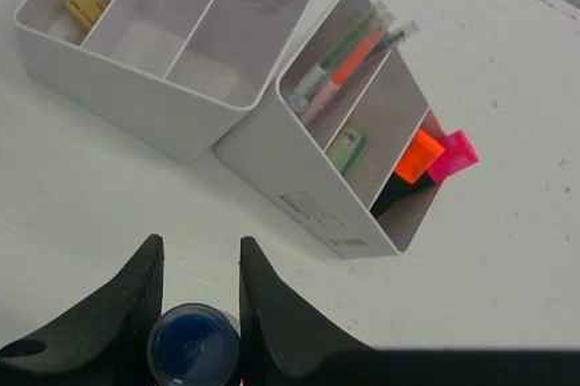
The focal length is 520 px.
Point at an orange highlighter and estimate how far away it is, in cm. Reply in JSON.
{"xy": [362, 50], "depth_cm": 32.2}
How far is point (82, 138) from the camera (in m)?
0.375
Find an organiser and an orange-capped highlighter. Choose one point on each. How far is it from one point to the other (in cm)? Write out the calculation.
Organiser: at (175, 60), depth ≈ 28.6 cm
Orange-capped highlighter: at (422, 152), depth ≈ 35.4 cm
Difference across the image ≈ 16.8 cm
Depth difference = 35.4 - 28.6 = 6.8 cm
Distance = sqrt(difference across the image^2 + depth difference^2) = sqrt(16.8^2 + 6.8^2) = 18.1 cm
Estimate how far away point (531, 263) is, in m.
0.465
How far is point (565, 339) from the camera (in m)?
0.458
